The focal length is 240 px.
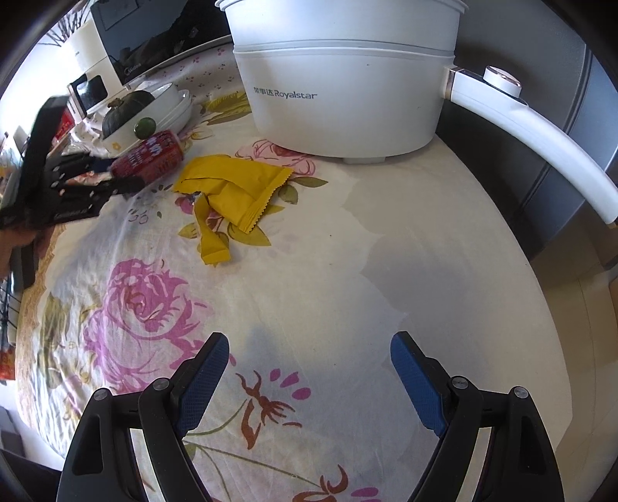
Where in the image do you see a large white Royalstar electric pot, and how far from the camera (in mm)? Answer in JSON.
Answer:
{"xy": [340, 89], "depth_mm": 133}

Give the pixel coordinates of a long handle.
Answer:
(533,128)

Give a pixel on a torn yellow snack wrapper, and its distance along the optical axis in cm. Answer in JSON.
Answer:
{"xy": [232, 189], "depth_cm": 18.0}

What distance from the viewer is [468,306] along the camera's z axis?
13.4cm

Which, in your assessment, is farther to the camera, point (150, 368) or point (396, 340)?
point (150, 368)

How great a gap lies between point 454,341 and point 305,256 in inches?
4.53

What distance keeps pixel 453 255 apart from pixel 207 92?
1.583ft

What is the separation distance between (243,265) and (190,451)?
138 millimetres

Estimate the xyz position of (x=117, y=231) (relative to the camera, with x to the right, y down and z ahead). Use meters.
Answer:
(-0.226, -0.047, 0.209)

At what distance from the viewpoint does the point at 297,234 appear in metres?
0.174

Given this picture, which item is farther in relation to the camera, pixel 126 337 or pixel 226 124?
pixel 226 124

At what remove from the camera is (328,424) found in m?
0.112

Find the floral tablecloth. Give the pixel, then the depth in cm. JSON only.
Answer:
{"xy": [309, 270], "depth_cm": 15.8}

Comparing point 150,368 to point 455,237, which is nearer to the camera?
point 150,368

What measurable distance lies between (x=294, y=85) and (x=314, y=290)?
0.154m

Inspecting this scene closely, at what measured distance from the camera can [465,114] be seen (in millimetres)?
289

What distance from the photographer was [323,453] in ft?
0.341

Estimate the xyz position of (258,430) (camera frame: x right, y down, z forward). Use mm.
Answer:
(-30, 92, 113)

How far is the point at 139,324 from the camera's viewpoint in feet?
0.497

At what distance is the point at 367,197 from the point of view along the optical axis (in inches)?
7.26

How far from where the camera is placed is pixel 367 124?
160 mm
